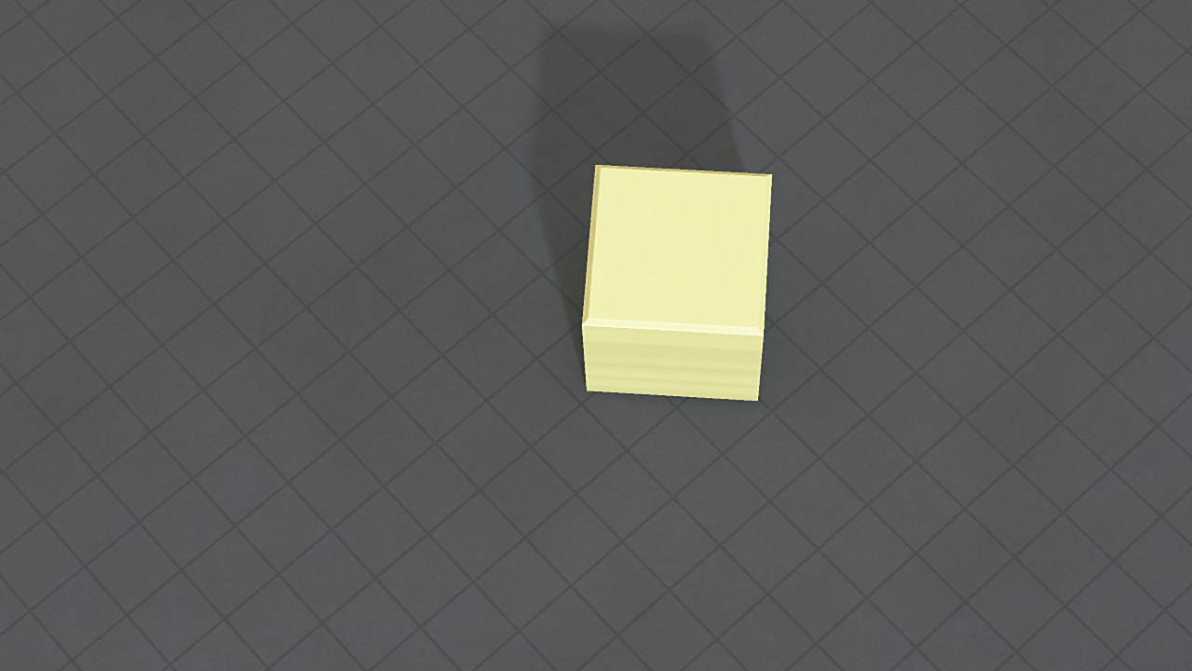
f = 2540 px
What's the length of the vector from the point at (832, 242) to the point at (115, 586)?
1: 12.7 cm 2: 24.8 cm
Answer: 1
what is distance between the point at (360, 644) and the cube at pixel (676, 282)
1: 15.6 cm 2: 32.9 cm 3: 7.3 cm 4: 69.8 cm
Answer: 3
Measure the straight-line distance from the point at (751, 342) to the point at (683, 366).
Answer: 1.5 cm
